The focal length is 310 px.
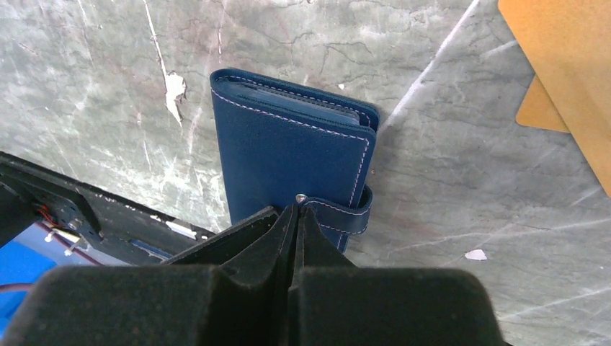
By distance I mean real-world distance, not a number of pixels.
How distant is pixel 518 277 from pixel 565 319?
1.51 inches

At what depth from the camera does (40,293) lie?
3.1cm

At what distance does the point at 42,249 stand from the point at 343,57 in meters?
0.58

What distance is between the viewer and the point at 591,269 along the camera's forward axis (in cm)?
13.6

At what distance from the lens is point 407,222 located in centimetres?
16.0

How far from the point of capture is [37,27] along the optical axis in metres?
0.17

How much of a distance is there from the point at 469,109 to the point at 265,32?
8.2cm

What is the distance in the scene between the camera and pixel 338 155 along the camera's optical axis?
0.405ft

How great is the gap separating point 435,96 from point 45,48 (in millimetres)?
216

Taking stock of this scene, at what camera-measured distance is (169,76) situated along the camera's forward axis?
0.516 ft

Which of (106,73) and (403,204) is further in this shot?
(106,73)

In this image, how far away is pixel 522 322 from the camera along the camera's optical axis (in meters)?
0.18

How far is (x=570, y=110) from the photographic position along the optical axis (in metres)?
0.10

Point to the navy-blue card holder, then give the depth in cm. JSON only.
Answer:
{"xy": [288, 156], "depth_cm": 13.1}

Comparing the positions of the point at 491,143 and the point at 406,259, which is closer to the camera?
the point at 491,143

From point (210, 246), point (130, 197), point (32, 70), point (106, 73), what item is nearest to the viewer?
point (210, 246)

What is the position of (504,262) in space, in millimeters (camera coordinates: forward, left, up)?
(152, -95, -44)

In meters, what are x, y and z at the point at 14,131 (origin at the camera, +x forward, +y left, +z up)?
(0.271, 0.260, 0.035)
